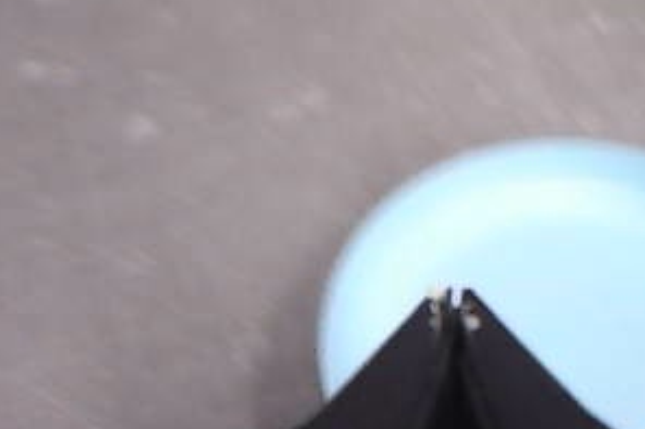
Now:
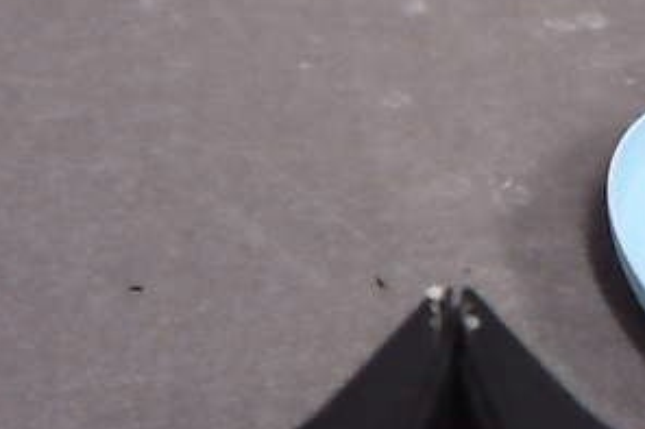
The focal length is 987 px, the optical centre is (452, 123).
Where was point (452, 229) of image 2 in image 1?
[205, 411]
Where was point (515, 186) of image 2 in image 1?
[257, 338]
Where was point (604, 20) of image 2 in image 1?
[324, 93]
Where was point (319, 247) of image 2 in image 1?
out of view
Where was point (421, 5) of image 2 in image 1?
[146, 124]
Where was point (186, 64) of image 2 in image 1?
out of view
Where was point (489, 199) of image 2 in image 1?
[234, 363]
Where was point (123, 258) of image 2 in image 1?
out of view
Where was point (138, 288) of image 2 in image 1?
out of view
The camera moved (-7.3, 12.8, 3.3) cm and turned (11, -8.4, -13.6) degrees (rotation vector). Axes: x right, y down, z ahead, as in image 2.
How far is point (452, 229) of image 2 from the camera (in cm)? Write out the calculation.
Same point in image 1: (205, 411)
Lens distortion: small
With the camera's turn undone = (205, 411) rotated by (-11, 8.4, 13.6) degrees = (256, 563)
Shift in y = 563 − 229 = 334 px
Pixels from centre = 563 − 123 = 440 px
Depth = (focal length × move down − pixels from centre × move ahead) / shift = (987 × 12.8 − 440 × 3.3) / 334 = (12633.6 − 1452) / 334 = 11181.6 / 334 = 33.5 cm
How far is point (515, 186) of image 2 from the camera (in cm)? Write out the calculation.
Same point in image 1: (257, 338)
Lens distortion: small
With the camera's turn undone = (257, 338) rotated by (-11, 8.4, 13.6) degrees = (327, 501)
Shift in y = 501 − 186 = 315 px
Pixels from centre = 501 − 123 = 378 px
Depth = (focal length × move down − pixels from centre × move ahead) / shift = (987 × 12.8 − 378 × 3.3) / 315 = (12633.6 − 1247.4) / 315 = 11386.2 / 315 = 36.1 cm
